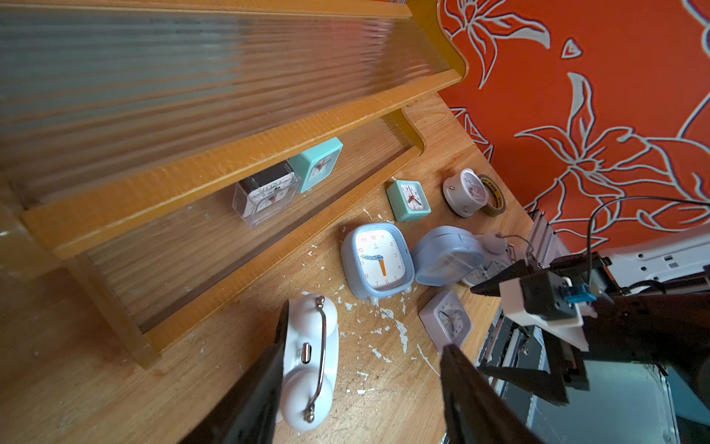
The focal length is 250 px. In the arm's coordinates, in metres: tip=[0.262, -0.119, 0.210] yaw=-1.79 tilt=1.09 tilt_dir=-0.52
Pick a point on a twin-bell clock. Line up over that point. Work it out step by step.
Twin-bell clock: pixel (311, 361)
Spot straight below the gripper: (261, 367)
Gap right in the picture ≈ 0.019 m
Gap up in the picture ≈ 0.002 m
Picture right, in the arm's axes = (cos(yaw), sin(yaw)) = (cos(-1.79), sin(-1.79)) = (-0.217, -0.976)
Picture up, in the arm's axes = (-sin(yaw), cos(yaw)) = (0.976, -0.217)
Move = gap right · picture right + gap up · picture up = 0.019 · (-0.217, -0.976) + 0.002 · (0.976, -0.217) = (-0.002, -0.019) m
New position = tip + move = (0.262, -0.119) + (-0.002, -0.019) = (0.260, -0.138) m
Distance to move = √((-0.002)² + (-0.019)²) = 0.019 m
Already lined up (within 0.02 m)? 0.019 < 0.02, so yes
